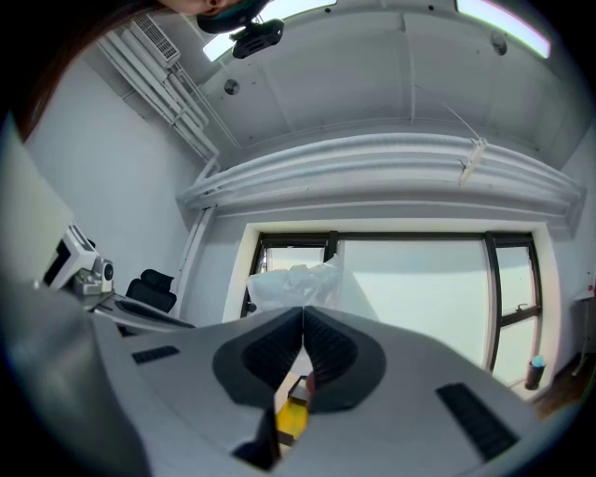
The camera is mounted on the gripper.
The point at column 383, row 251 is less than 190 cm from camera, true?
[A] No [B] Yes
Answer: B
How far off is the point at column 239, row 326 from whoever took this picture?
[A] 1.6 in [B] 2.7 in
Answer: B
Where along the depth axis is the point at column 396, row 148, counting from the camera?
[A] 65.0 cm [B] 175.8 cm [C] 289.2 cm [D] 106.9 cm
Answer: A
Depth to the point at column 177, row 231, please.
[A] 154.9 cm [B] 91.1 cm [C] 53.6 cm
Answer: A
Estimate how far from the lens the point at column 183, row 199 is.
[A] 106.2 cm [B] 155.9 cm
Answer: B
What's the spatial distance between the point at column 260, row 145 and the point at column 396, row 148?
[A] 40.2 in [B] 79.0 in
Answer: B
